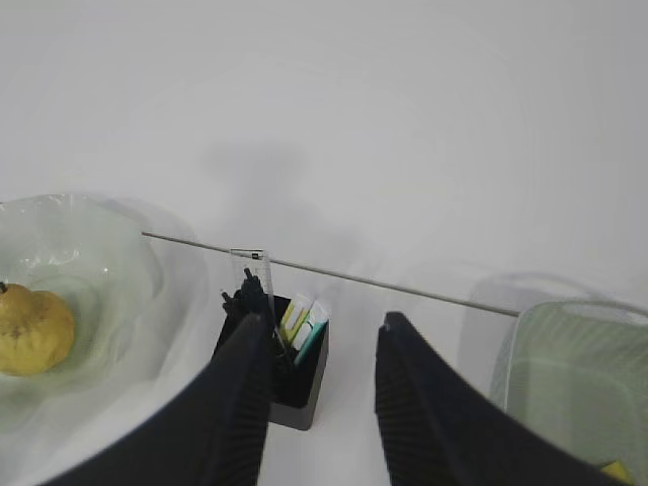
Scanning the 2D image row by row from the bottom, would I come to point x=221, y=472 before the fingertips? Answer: yes
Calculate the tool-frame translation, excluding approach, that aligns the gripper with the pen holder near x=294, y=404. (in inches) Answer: 0.6 in left; 7.2 in down
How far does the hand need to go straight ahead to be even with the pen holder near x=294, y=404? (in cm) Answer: 16.4 cm
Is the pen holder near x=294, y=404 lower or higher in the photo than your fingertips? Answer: lower
